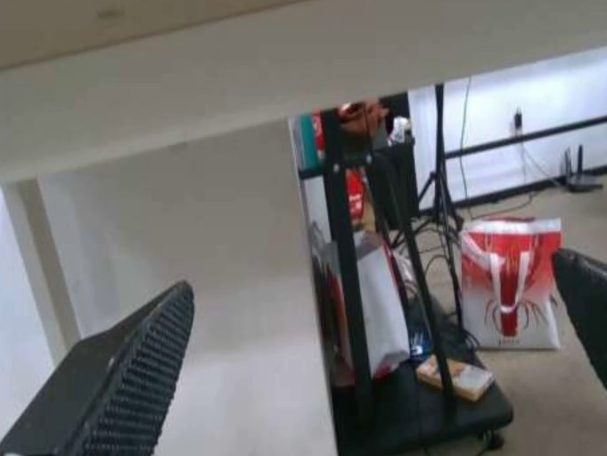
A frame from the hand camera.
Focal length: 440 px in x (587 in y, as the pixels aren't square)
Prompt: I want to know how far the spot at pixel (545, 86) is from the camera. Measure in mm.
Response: roughly 2825 mm

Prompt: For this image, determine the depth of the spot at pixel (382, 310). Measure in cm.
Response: roughly 109.8 cm

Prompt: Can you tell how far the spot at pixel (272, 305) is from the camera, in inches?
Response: roughly 33.9 in

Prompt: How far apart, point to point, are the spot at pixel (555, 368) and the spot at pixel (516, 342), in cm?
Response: roughly 13.1 cm

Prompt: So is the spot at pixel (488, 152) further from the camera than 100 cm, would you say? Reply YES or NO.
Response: YES

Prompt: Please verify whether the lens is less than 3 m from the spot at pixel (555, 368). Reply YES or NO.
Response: YES

